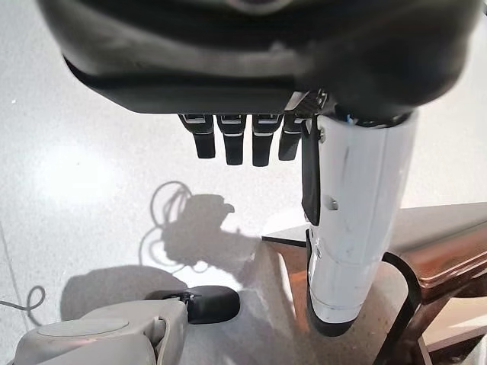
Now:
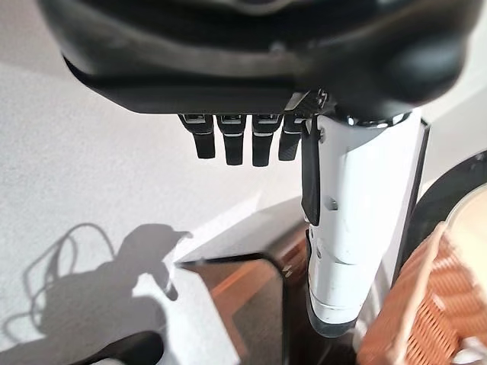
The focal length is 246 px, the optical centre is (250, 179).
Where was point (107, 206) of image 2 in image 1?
[217, 168]
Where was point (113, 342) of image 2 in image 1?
[200, 287]
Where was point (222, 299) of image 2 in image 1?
[300, 286]
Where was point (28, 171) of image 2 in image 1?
[165, 125]
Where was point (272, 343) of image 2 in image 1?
[341, 351]
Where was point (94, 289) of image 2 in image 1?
[194, 236]
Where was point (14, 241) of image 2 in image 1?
[146, 179]
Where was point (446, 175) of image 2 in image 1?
out of view
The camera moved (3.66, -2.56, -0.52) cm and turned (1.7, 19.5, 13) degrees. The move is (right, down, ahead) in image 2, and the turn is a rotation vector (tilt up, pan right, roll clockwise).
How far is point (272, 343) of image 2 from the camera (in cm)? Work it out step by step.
Same point in image 1: (341, 351)
Lens distortion: small
Without the rotation = (341, 351) rotated by (-1.7, -19.5, -13) degrees = (289, 332)
Shift in x = 289 - 272 = 17 px
Pixels from centre = 289 - 250 = 39 px
Depth = (focal length × move right - pixels from centre × move ahead) / shift = (246 × 3.66 - 39 × (-0.52)) / 17 = (900.36 - (-20.28)) / 17 = 920.64 / 17 = 54.2 cm
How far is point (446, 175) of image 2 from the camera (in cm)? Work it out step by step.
Same point in image 1: out of view, so can't triangulate
Depth ≈ 53.6 cm
